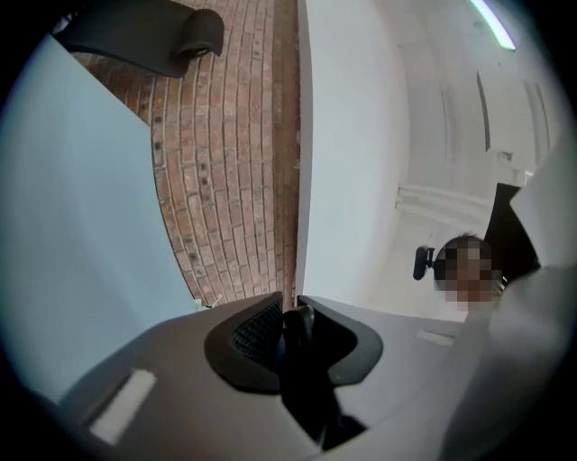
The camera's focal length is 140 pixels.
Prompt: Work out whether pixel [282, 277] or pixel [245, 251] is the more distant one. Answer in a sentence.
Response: Between pixel [282, 277] and pixel [245, 251], the object deeper in the scene is pixel [282, 277].

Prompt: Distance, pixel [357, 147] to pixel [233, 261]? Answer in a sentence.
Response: The estimated distance from pixel [233, 261] to pixel [357, 147] is 1000 mm.

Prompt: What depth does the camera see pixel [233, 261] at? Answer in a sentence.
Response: Pixel [233, 261] sits 704 mm from the camera.

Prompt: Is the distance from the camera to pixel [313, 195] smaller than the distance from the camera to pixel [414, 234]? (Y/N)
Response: Y

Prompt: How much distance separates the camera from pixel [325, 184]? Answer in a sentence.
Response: The camera sees pixel [325, 184] at a depth of 674 mm.

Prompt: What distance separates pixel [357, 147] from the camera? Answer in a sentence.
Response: From the viewpoint of this photo, pixel [357, 147] is 718 mm away.

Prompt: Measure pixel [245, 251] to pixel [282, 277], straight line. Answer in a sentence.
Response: The estimated distance from pixel [282, 277] to pixel [245, 251] is 370 mm.

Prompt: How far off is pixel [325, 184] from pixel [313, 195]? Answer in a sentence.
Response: The real-world distance between pixel [313, 195] and pixel [325, 184] is approximately 95 mm.

